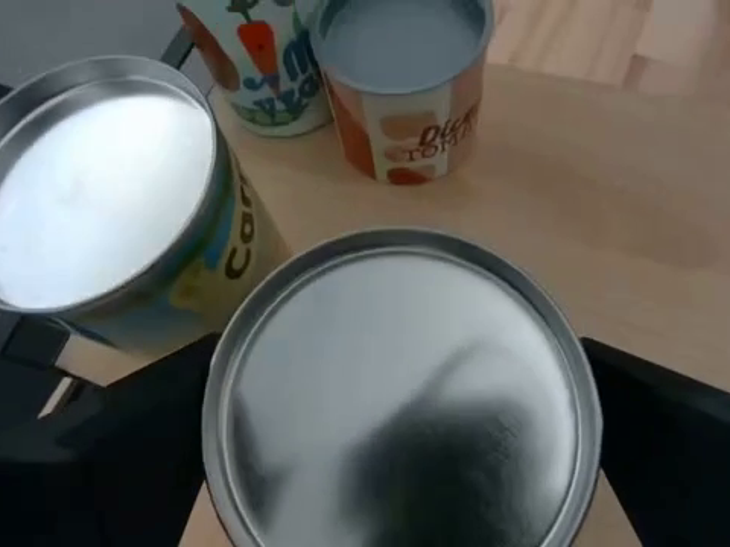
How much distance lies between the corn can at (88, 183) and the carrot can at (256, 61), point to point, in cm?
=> approx. 10.2 cm
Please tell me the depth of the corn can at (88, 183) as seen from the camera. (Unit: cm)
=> approx. 11.1 cm
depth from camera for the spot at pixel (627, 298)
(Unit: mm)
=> approx. 183 mm
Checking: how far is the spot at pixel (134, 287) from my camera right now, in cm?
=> approx. 10.0 cm
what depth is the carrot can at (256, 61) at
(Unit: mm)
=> approx. 190 mm
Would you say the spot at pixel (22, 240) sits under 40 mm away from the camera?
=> no
